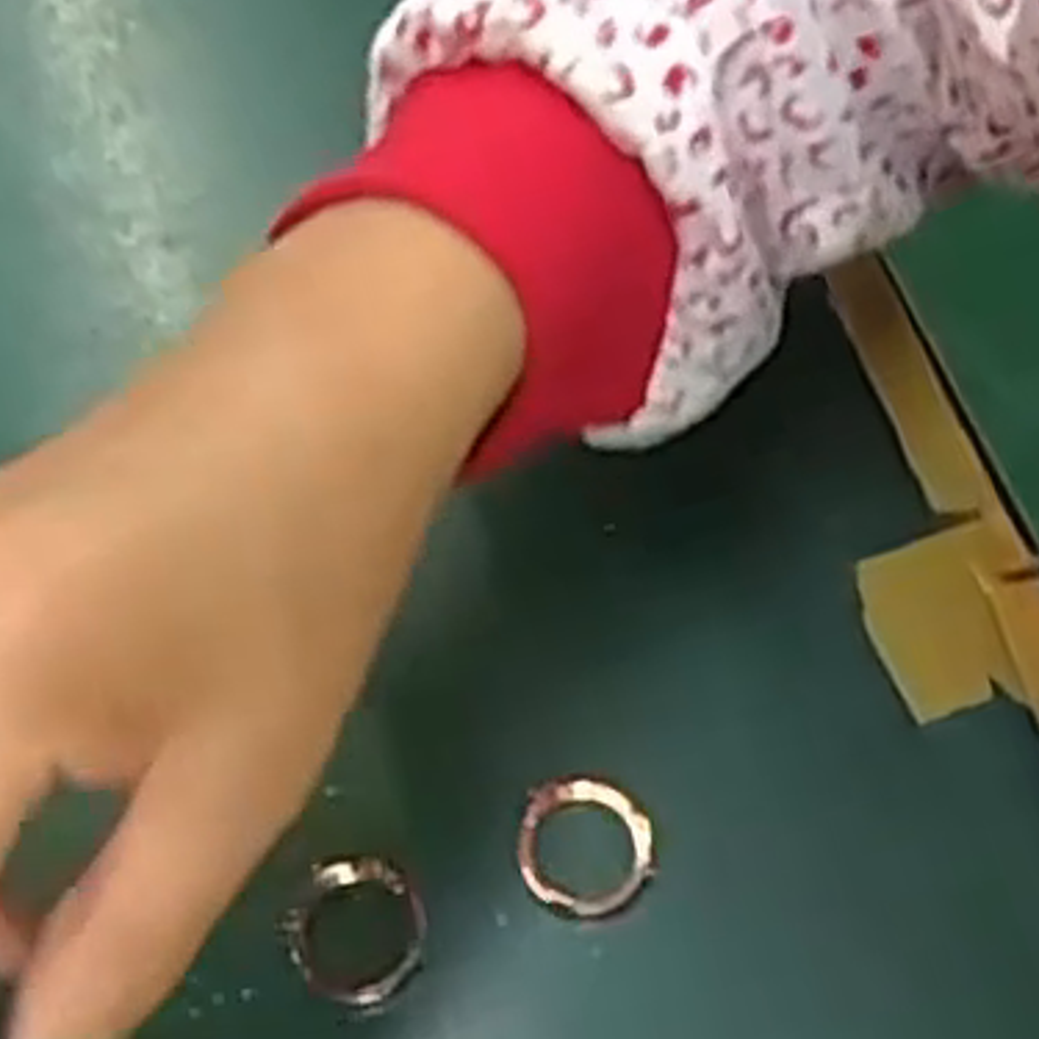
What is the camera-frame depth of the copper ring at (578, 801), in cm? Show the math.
Opposite edges: (586, 776), (586, 923)
Real size across the view: about 3.1 cm
Apparent size = 923 - 776 = 147 px
Focal length: about 1690 px
Depth = focal length * real size / apparent size = 1690 * 3.1 / 147 = 35.6 cm
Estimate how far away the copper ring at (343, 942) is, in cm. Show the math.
Opposite edges: (355, 854), (355, 1013)
Real size across the view: about 3.2 cm
Apparent size = 1013 - 854 = 159 px
Depth = focal length * real size / apparent size = 1690 * 3.2 / 159 = 34.0 cm
